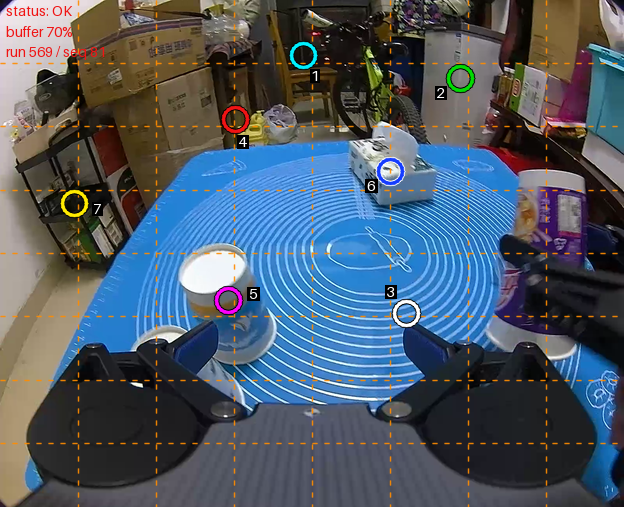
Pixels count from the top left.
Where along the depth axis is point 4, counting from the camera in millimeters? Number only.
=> 1452
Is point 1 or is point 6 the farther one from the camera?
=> point 1
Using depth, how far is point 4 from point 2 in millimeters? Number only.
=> 1211
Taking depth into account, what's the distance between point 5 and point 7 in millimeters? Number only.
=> 1000
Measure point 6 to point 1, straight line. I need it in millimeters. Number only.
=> 2823
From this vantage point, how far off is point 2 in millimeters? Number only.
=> 1103
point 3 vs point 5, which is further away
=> point 3
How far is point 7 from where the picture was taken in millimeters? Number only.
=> 765
